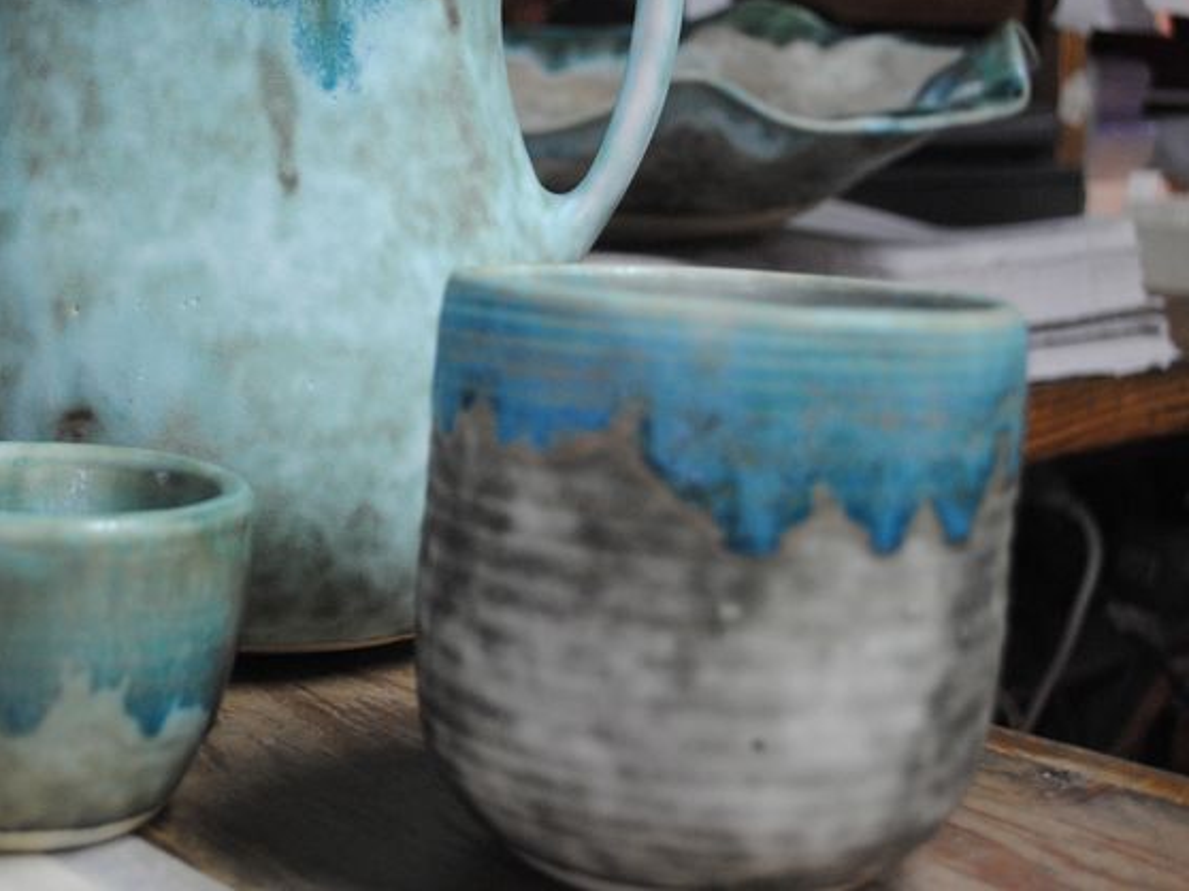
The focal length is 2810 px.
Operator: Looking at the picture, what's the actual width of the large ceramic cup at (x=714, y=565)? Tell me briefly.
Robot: About 0.107 metres across.
